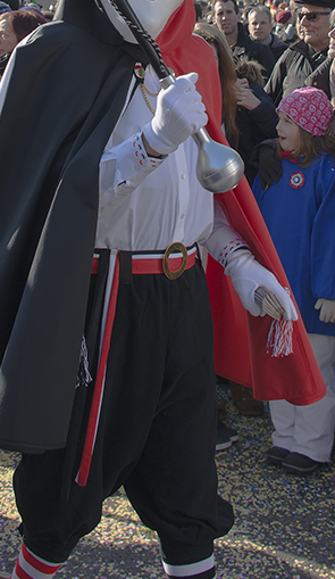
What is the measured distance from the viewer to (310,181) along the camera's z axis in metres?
4.09

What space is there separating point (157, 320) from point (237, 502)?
160 centimetres

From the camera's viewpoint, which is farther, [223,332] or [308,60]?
[308,60]

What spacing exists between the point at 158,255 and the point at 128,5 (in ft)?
2.18

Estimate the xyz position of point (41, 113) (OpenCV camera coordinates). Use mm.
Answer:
(-325, -453, 2256)

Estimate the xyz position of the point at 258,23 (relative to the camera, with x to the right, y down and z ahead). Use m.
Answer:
(0.74, -2.15, 7.10)

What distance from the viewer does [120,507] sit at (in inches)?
144

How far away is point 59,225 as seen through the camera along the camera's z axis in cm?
212

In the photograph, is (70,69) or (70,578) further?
(70,578)

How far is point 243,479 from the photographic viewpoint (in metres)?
3.94

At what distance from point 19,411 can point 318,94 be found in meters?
2.50

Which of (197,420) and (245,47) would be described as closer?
(197,420)

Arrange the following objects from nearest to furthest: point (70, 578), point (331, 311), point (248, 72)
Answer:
point (70, 578), point (331, 311), point (248, 72)

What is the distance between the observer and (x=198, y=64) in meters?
2.61

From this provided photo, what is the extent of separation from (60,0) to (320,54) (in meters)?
2.94

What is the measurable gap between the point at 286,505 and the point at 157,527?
1.37 meters

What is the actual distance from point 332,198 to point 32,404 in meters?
2.32

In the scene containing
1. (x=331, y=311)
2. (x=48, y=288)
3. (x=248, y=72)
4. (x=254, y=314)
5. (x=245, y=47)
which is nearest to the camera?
(x=48, y=288)

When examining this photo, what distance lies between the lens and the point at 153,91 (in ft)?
7.93

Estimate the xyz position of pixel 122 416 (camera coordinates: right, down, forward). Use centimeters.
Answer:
(-12, 33, 239)

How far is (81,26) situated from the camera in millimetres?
2371

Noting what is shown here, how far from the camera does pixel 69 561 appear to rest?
10.7 feet

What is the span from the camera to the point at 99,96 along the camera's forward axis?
2295 mm
